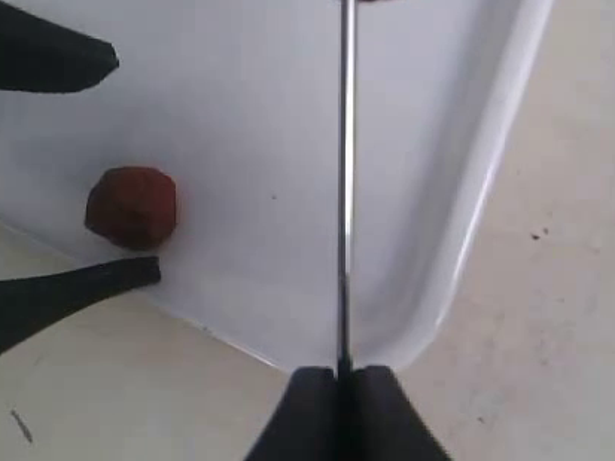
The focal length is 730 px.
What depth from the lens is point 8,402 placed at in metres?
0.25

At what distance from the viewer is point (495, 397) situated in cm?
16.5

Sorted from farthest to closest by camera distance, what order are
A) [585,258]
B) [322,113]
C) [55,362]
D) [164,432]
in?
[55,362]
[164,432]
[322,113]
[585,258]

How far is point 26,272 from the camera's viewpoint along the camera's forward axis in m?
0.25

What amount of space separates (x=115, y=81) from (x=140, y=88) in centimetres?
1.1

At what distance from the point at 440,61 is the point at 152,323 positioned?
0.11 metres

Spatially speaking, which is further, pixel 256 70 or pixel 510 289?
pixel 256 70

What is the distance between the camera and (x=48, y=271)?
9.73 inches

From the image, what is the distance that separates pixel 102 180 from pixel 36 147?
0.05m

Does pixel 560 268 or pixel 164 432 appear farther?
pixel 164 432

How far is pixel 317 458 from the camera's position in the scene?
0.289 feet

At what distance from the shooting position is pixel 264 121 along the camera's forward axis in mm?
203

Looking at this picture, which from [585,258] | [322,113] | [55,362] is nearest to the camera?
[585,258]

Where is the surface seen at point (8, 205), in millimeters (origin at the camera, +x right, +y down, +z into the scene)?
(-101, -8, 254)

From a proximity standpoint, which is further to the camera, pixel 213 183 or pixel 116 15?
pixel 116 15

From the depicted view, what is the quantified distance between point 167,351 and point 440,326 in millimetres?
86

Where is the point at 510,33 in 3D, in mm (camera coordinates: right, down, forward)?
(45, -44, 163)

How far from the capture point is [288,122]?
0.20 metres

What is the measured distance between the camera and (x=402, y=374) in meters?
0.18

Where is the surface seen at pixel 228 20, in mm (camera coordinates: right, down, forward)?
(-23, -61, 211)

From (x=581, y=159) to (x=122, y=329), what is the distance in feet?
0.47

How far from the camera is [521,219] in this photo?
16.4cm

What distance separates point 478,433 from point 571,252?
4.6 cm
